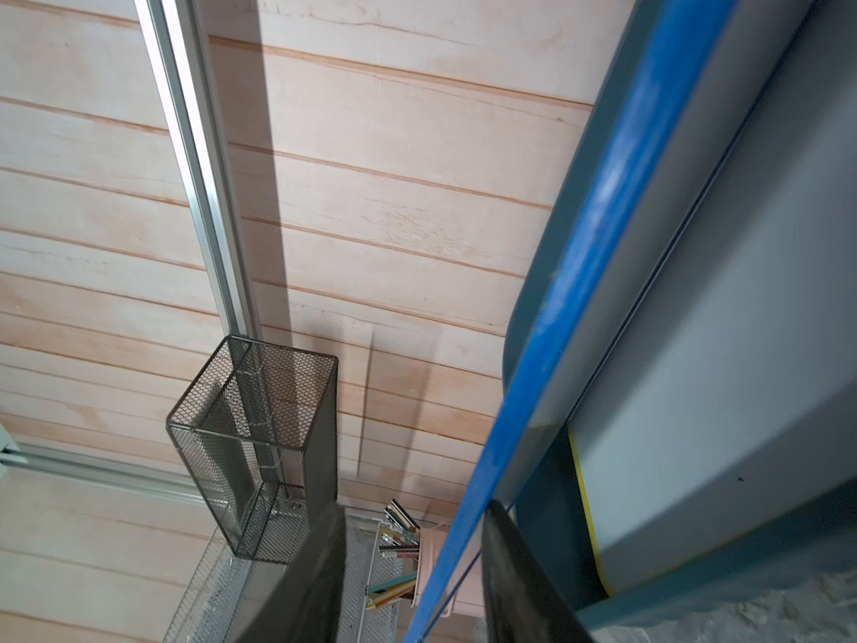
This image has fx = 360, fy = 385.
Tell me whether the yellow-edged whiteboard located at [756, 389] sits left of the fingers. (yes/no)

no

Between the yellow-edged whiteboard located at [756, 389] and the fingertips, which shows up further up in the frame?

the yellow-edged whiteboard located at [756, 389]

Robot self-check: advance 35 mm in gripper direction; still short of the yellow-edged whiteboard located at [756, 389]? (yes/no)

yes

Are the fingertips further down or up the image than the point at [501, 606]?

up

